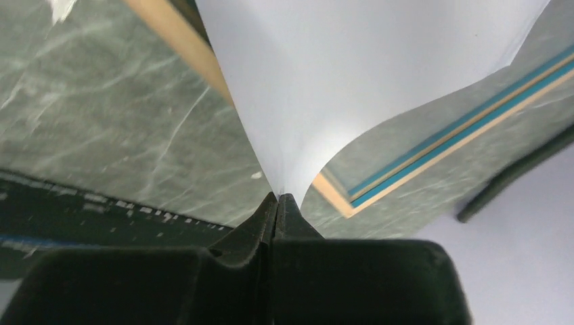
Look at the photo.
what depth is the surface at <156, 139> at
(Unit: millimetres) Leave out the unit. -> 203
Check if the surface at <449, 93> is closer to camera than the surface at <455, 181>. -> Yes
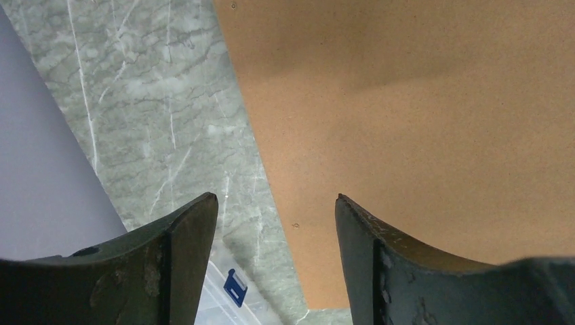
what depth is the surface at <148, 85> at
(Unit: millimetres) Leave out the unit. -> 228
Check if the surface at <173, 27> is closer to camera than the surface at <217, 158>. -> Yes
